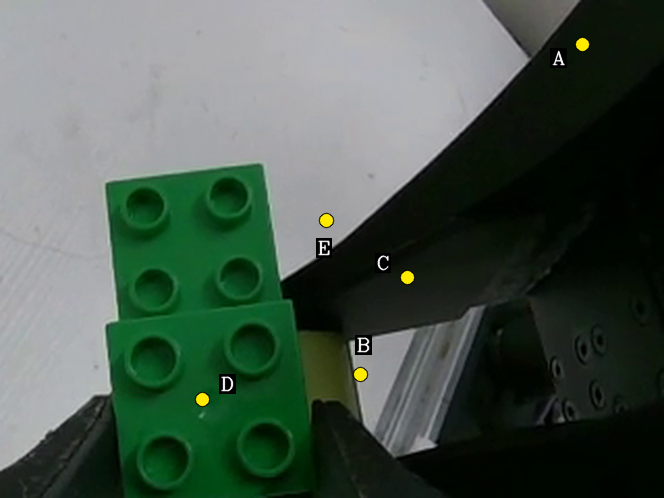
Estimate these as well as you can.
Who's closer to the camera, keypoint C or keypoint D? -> keypoint D
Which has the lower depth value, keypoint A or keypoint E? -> keypoint A
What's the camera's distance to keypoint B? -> 20.0 inches
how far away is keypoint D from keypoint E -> 15.5 inches
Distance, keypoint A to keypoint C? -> 2.1 inches
